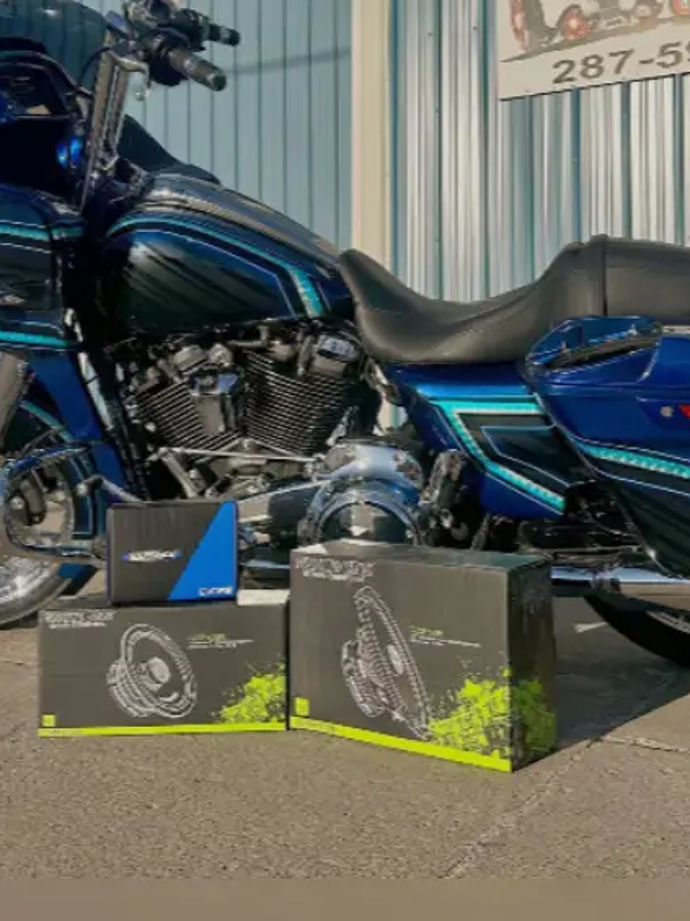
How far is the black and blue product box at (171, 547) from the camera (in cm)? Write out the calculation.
Edges: (105, 552), (238, 552)
Physical size ≈ 30.5 cm
Size in pixels = 238 - 105 = 133 px
Focal length ≈ 1250 px
Depth = focal length · physical size / size in pixels = 1250 · 30.5 / 133 = 286.7 cm
